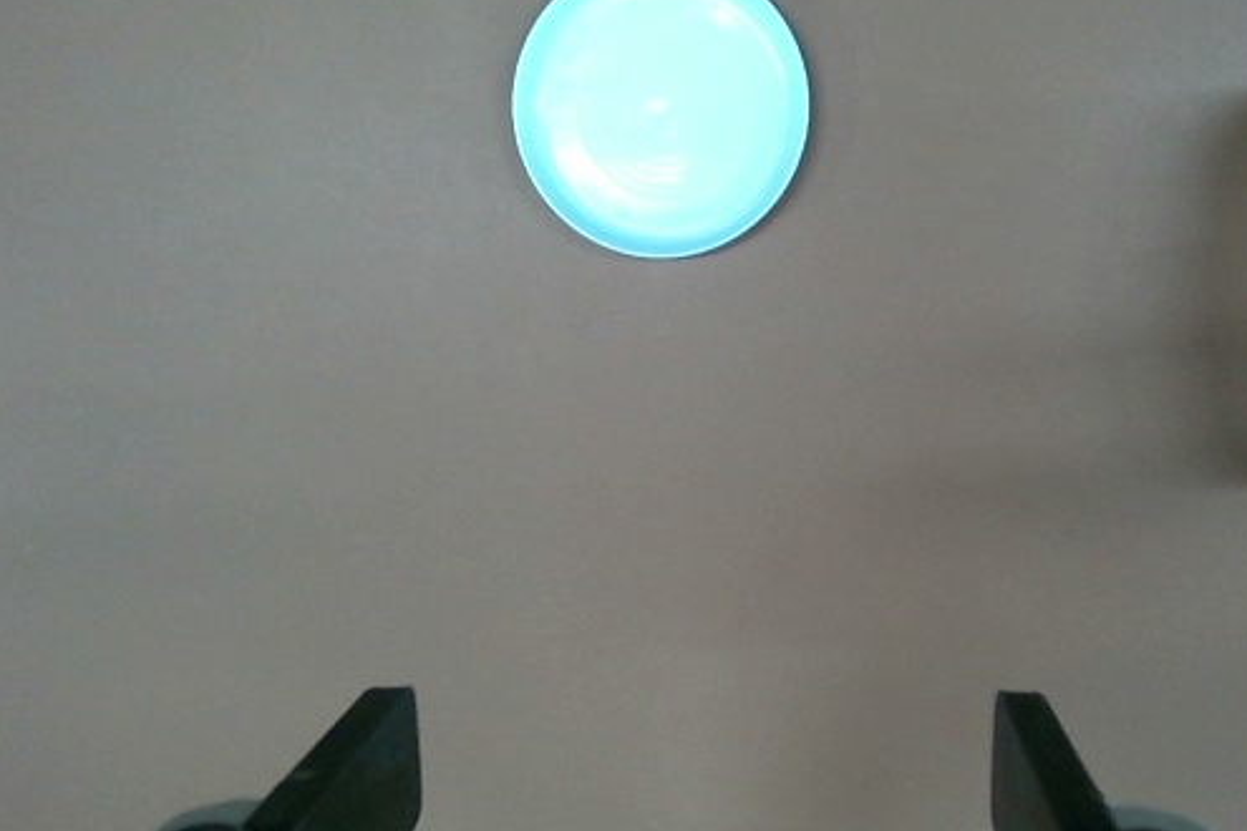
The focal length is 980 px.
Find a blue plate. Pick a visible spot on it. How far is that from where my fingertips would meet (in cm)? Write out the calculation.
Where the fingertips would meet: at (704, 747), depth ≈ 16.4 cm
Blue plate: at (661, 89), depth ≈ 61.5 cm
Ahead = object depth − fingertip depth = 61.5 − 16.4 = 45.1 cm
Right of the fingertips ≈ -5.6 cm
Down from the fingertips ≈ -24.4 cm
Straight-line distance = √(ahead² + right² + down²) = √(45.1² + (-5.6)² + (-24.4)²) = 51.6 cm
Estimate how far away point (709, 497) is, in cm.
65.7
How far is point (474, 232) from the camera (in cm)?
63.8
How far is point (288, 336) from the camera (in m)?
0.652
